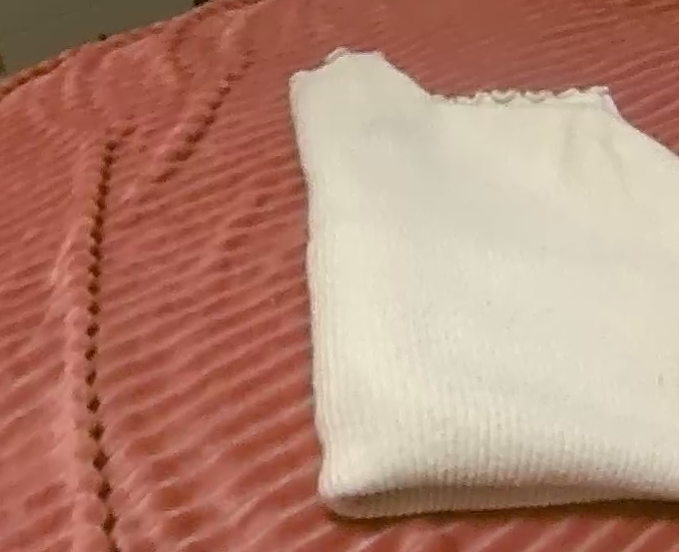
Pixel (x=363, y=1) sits 22.9 inches from the camera.
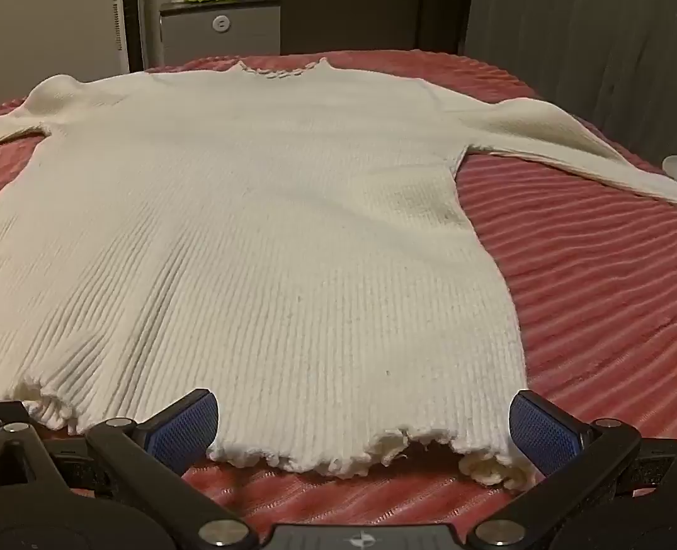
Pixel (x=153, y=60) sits 56.9 inches from the camera.
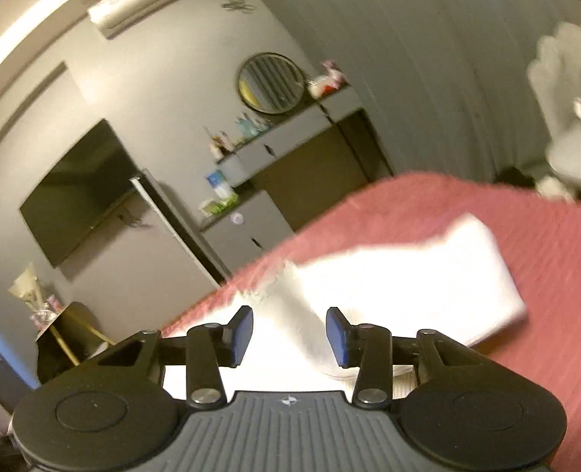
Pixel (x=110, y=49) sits 49.1 inches from the camera.
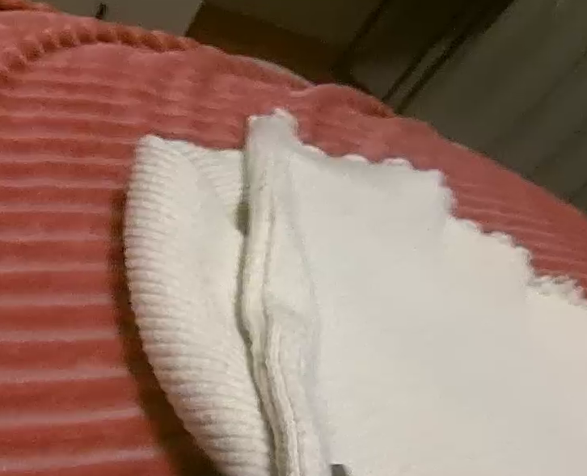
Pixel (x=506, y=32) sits 57.1 inches from the camera.
